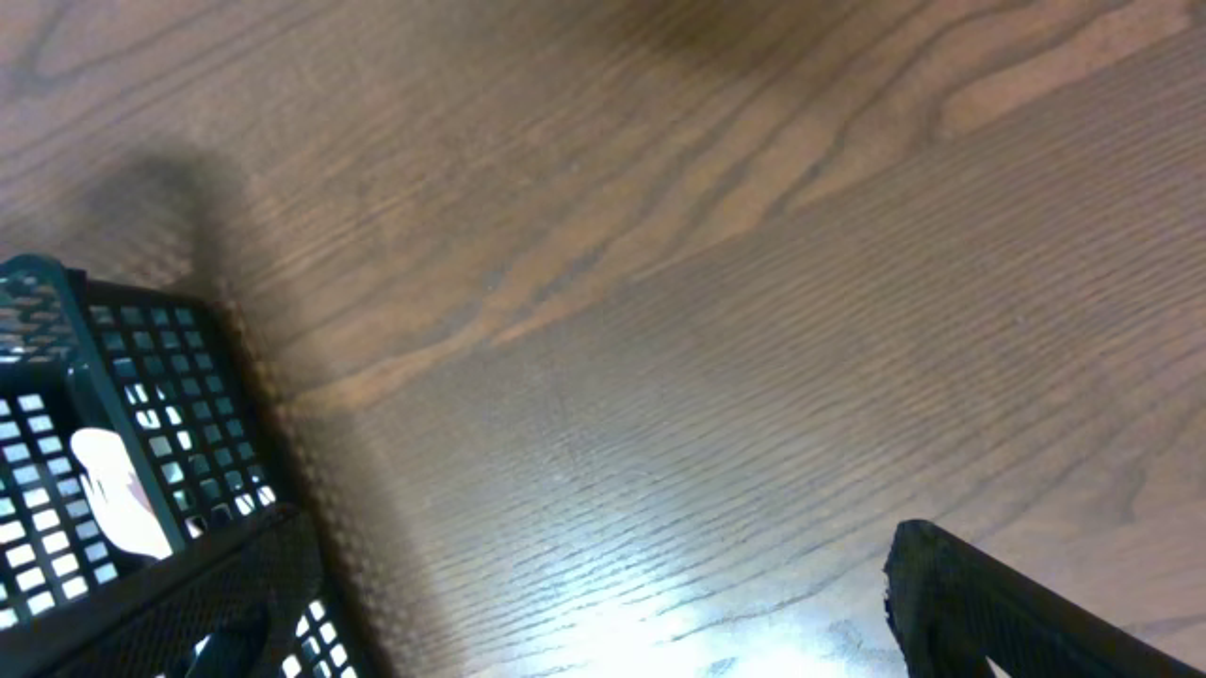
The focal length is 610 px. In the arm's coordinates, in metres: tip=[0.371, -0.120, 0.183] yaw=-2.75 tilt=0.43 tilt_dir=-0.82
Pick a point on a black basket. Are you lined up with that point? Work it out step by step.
Black basket: at (119, 364)
Where the gripper would land: (666, 400)
Error right in the image ≈ -0.224 m
Error up in the image ≈ 0.018 m
Image right, in the arm's axes = (cos(yaw), sin(yaw)) = (cos(-2.75), sin(-2.75)) = (-0.924, -0.382)
Image up, in the arm's axes = (-sin(yaw), cos(yaw)) = (0.382, -0.924)
Move = error right × image right + error up × image up = -0.224 × (-0.924, -0.382) + 0.018 × (0.382, -0.924) = (0.214, 0.069) m
New position = tip + move = (0.371, -0.120) + (0.214, 0.069) = (0.585, -0.051) m
Length of the move = √(0.214² + 0.069²) = 0.225 m
Lined up (within 0.02 m)? 0.225 ≥ 0.02, so no
